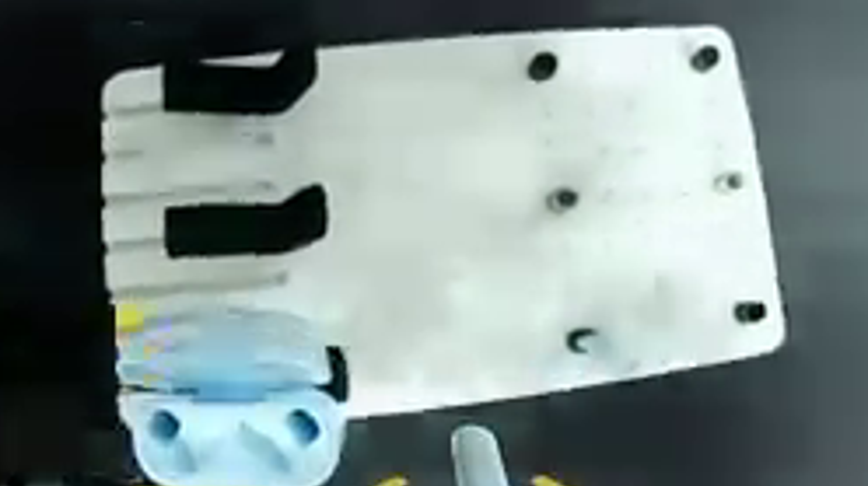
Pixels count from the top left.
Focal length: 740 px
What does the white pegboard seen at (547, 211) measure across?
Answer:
The physical width of the white pegboard seen at (547, 211) comes out to 6.2 in.
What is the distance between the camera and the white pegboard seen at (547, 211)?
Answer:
The camera's distance to the white pegboard seen at (547, 211) comes out to 12.5 in.
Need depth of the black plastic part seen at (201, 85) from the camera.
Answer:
Looking through the camera, the black plastic part seen at (201, 85) is about 11.2 in away.
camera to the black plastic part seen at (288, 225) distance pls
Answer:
The distance from the camera to the black plastic part seen at (288, 225) is 11.0 in.
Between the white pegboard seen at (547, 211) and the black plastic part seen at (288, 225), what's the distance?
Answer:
The actual distance between the white pegboard seen at (547, 211) and the black plastic part seen at (288, 225) is close to 4.3 in.
